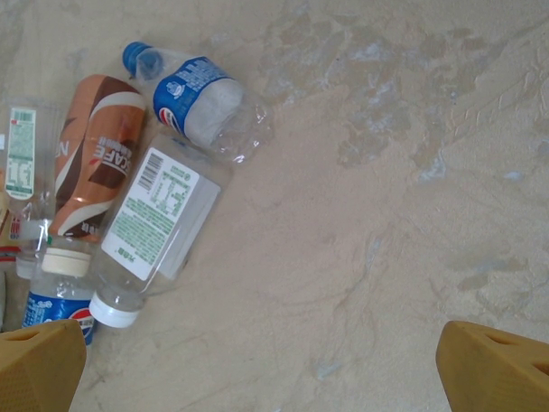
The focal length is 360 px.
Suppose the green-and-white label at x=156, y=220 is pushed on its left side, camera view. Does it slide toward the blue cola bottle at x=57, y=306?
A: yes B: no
B: no

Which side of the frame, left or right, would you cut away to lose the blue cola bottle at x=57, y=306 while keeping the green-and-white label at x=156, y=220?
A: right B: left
B: left

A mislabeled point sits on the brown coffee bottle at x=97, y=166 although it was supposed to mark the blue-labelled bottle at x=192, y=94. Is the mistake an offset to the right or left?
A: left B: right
A: left

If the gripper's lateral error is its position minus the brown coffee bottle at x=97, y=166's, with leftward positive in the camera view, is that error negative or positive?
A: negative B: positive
A: negative

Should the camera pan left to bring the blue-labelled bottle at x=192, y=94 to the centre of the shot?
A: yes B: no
A: yes

